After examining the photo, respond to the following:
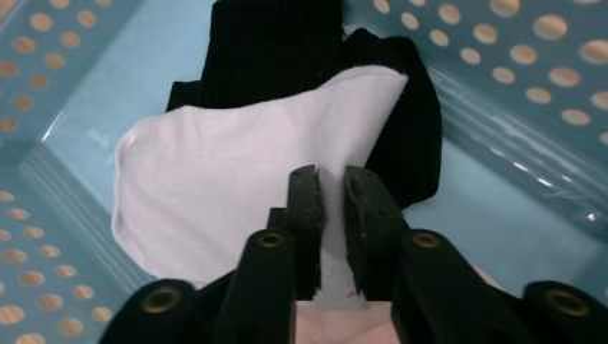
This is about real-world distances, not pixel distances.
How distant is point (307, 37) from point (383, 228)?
0.110 m

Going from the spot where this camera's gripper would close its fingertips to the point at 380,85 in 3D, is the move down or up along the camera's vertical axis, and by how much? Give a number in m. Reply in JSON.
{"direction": "up", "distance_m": 0.035}

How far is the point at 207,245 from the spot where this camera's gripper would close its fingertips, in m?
0.062

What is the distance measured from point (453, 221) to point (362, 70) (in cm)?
8.0

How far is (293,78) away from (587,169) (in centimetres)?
13.3

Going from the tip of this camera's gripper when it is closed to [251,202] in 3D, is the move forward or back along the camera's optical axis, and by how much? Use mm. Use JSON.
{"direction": "forward", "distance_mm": 19}

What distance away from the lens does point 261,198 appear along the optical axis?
0.426ft

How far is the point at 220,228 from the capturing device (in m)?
0.135

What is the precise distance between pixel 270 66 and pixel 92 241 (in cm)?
14.1

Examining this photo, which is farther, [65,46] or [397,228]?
[65,46]

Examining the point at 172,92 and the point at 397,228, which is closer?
the point at 397,228

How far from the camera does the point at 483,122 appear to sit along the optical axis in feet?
0.465

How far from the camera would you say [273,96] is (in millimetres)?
149

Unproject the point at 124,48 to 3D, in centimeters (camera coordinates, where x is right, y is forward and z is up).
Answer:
(-11.1, 19.1, 7.6)

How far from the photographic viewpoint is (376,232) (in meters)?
0.075

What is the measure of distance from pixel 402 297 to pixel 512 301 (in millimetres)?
21

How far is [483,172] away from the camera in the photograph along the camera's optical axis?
140mm

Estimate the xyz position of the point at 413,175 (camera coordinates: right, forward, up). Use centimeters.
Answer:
(4.6, 13.1, -0.2)

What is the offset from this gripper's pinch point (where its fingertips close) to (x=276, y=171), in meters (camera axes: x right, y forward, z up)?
(-0.020, 0.017, 0.007)

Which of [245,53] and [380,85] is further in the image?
[245,53]

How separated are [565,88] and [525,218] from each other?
56 millimetres

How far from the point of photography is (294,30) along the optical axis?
15.2 centimetres

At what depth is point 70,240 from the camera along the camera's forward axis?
174mm

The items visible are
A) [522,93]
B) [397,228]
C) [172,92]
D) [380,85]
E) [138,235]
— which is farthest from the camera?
[172,92]

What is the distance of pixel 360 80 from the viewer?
108 millimetres

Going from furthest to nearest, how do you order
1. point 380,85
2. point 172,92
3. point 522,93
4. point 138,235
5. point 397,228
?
1. point 172,92
2. point 138,235
3. point 522,93
4. point 380,85
5. point 397,228

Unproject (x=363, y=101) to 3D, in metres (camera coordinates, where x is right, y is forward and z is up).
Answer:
(0.020, 0.106, 0.024)
